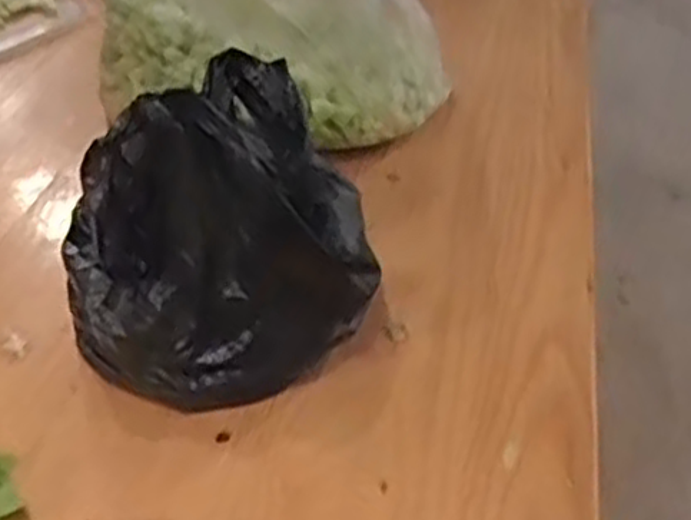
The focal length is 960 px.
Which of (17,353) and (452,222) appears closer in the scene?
(17,353)

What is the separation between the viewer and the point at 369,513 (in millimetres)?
395

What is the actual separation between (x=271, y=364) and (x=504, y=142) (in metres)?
0.292

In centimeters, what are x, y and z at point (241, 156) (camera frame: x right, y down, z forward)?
(-4.2, -4.2, 38.8)

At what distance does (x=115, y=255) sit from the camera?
1.326 feet

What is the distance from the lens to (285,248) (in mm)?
406

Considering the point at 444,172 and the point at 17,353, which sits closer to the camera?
the point at 17,353

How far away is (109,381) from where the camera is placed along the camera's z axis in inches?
17.54

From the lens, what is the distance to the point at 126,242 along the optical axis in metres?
0.402

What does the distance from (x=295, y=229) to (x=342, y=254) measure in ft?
0.114

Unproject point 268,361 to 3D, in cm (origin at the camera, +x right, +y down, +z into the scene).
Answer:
(-3.4, 4.5, 42.7)

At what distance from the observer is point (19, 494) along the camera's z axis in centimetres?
39.6

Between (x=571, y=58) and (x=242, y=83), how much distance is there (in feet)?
1.443

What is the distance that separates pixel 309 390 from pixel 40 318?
140 millimetres

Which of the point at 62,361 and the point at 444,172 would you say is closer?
the point at 62,361

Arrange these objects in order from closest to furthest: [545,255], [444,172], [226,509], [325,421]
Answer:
[226,509]
[325,421]
[545,255]
[444,172]

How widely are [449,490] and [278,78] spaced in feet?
0.677

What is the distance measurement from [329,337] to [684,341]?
1.322m

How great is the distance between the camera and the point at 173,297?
0.407 m

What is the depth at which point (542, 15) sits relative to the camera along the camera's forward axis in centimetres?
74.5

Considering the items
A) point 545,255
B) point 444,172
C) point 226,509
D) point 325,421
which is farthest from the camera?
point 444,172

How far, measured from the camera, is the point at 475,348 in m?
0.480

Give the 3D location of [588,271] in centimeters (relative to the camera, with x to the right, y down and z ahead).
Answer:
(13.0, 0.6, 52.0)
